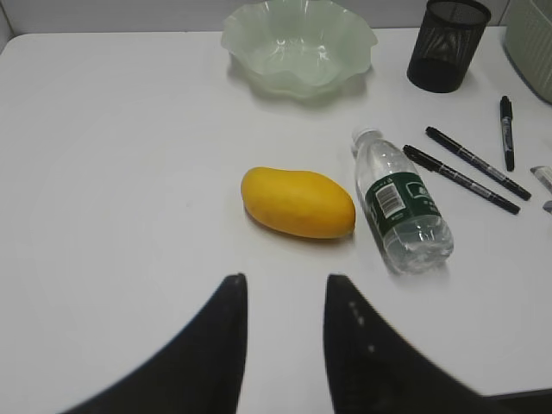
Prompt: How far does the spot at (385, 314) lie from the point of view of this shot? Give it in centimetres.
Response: Looks like 37.4 cm.

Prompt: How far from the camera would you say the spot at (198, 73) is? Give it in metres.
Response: That's 0.599 m.

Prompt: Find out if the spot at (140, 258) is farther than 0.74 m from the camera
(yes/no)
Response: No.

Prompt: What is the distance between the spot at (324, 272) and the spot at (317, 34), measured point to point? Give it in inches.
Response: They're about 15.5 in apart.

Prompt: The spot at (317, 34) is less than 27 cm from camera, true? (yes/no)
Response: No.

